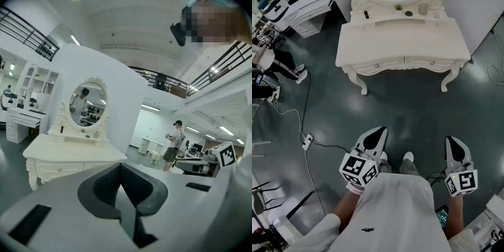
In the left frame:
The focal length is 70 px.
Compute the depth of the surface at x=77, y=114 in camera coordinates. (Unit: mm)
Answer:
801
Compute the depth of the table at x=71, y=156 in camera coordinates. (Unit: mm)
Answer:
490
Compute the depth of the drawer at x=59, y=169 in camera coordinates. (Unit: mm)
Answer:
399
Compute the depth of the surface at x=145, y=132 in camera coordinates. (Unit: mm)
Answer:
3911
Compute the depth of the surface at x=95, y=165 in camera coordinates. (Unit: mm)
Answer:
605
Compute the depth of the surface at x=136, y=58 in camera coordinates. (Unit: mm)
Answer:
3801
